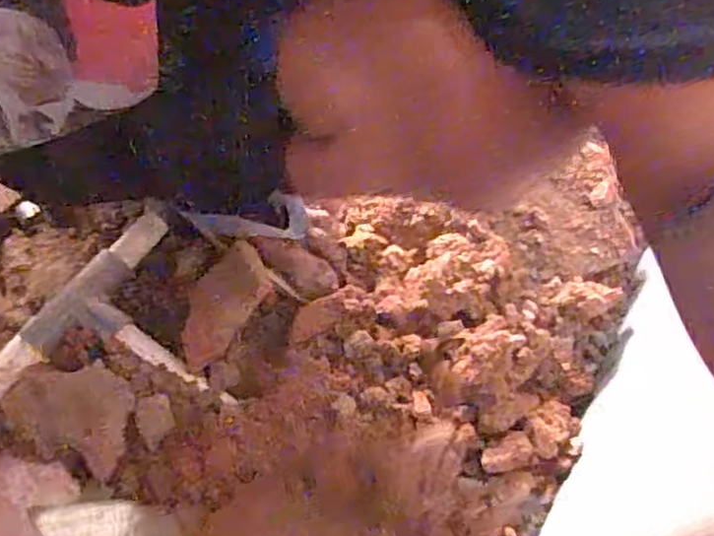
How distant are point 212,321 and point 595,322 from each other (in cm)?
33.8

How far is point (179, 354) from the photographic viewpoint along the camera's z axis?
602mm

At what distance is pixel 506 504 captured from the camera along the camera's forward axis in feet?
1.840

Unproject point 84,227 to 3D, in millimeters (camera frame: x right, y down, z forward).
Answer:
(-254, -38, 671)

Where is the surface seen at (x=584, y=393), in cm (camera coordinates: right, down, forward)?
(20.0, 11.0, 63.2)

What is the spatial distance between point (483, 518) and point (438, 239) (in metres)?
0.239

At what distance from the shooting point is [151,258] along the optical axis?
63.7cm

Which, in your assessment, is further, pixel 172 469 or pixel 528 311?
pixel 528 311

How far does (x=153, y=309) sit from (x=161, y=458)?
12.9 cm

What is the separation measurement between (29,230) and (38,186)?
42 mm

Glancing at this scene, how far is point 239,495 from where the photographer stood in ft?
1.799

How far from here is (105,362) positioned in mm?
585

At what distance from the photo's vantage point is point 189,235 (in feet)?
2.114

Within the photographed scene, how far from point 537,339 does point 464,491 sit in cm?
14.0

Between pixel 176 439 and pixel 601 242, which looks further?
pixel 601 242

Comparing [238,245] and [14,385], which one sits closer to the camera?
[14,385]

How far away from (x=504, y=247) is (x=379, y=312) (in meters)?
0.126

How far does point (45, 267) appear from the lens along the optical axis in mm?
672

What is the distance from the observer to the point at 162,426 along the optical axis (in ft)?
1.872

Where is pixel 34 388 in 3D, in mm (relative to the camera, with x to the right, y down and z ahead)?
(-255, 96, 571)

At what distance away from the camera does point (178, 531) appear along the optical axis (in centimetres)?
54.4
